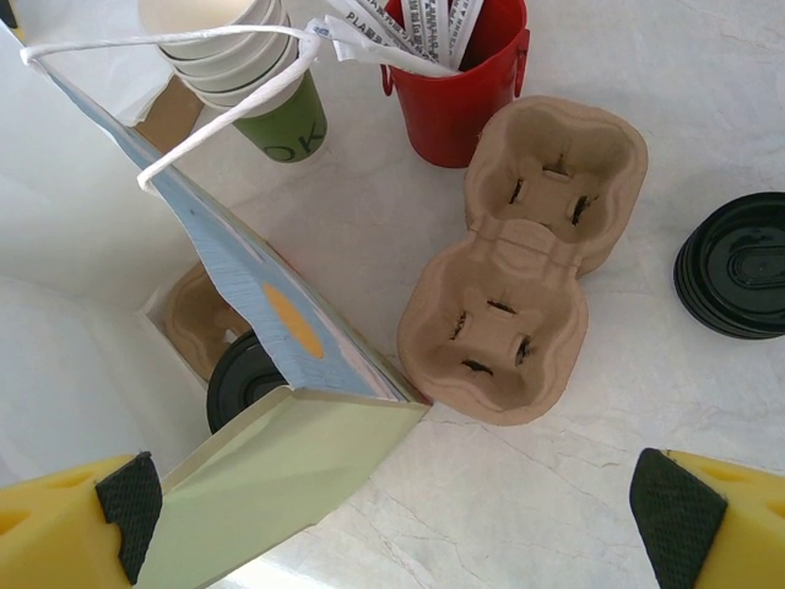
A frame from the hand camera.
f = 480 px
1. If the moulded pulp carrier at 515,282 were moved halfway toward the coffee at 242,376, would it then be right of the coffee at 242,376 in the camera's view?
yes
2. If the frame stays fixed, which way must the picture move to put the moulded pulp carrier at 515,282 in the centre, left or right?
left
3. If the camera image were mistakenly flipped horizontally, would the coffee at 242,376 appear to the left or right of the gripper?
right
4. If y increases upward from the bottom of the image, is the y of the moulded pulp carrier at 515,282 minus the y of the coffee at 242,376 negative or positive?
positive
